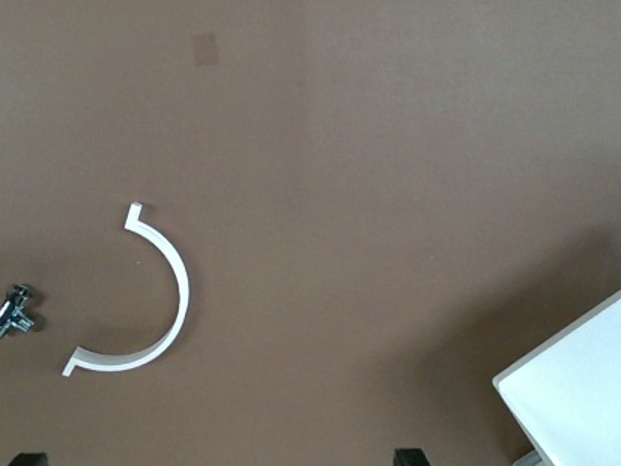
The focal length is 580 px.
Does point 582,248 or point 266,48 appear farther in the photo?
point 582,248

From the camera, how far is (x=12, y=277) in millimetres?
573

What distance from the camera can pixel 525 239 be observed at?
0.63 m

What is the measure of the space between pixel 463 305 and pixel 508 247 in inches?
3.04

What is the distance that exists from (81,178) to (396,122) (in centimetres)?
31.9

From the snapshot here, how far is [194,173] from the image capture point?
1.896 feet

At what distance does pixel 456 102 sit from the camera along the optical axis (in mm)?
598

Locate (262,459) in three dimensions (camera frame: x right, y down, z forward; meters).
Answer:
(-0.054, 0.251, 0.638)

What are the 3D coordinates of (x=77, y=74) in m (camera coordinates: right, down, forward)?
(-0.226, -0.154, 0.549)

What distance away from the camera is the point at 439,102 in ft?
1.96

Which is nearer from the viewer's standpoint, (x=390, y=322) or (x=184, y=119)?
(x=184, y=119)

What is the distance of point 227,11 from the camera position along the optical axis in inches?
21.91

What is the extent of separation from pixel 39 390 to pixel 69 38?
0.36m

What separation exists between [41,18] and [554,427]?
1.937 ft

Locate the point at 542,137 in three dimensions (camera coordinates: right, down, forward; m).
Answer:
(0.234, -0.097, 0.614)

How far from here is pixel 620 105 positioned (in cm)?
61.9

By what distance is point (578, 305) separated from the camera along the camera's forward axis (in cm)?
65.1

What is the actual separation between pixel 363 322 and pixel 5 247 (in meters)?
0.38

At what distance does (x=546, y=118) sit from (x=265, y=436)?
44.6cm

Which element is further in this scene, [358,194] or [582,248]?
[582,248]

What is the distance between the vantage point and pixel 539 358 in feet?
1.60
